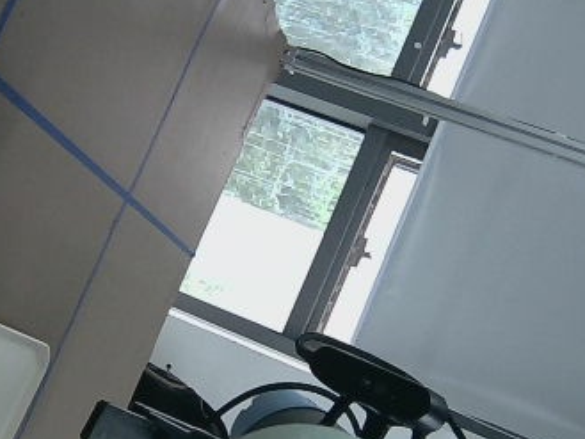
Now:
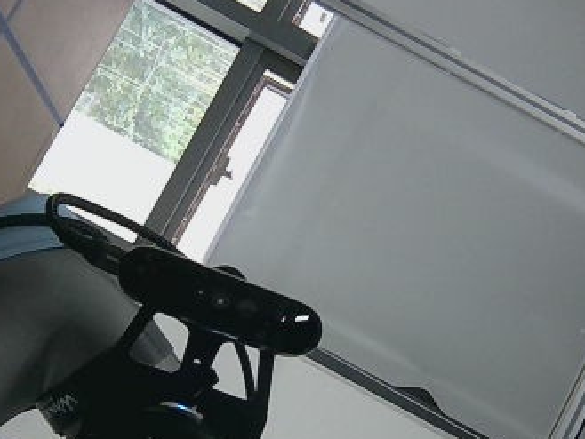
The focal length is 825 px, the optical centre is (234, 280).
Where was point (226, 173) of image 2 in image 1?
[365, 254]
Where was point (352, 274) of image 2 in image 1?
[505, 342]
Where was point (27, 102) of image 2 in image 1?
[158, 247]
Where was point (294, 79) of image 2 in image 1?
[420, 156]
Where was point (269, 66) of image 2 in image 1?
[395, 148]
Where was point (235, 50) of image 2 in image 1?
[360, 137]
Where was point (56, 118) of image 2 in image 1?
[185, 250]
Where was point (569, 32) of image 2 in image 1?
out of view
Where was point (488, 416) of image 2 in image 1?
out of view
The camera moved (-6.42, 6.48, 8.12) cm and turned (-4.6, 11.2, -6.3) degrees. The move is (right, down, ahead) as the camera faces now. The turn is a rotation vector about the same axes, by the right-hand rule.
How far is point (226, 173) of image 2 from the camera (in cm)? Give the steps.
In image 1: (365, 254)
Lens distortion: small
Corrected for the turn = (365, 254) rotated by (4.6, -11.2, 6.3) degrees = (209, 194)
Disparity in y = 194 - 173 = 21 px
Pixels from centre = 194 - 280 = -86 px
Depth = (focal length · move down - pixels from centre · move ahead) / disparity = (825 · 6.48 - (-86) · 8.12) / 21 = (5346 - (-698.32)) / 21 = 6044.32 / 21 = 287.8 cm
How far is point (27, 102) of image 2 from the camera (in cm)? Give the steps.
In image 1: (158, 247)
Lens distortion: small
Corrected for the turn = (158, 247) rotated by (4.6, -11.2, 6.3) degrees = (-3, 160)
Disparity in y = 160 - 102 = 58 px
Pixels from centre = 160 - 280 = -120 px
Depth = (focal length · move down - pixels from centre · move ahead) / disparity = (825 · 6.48 - (-120) · 8.12) / 58 = (5346 - (-974.4)) / 58 = 6320.4 / 58 = 109.0 cm
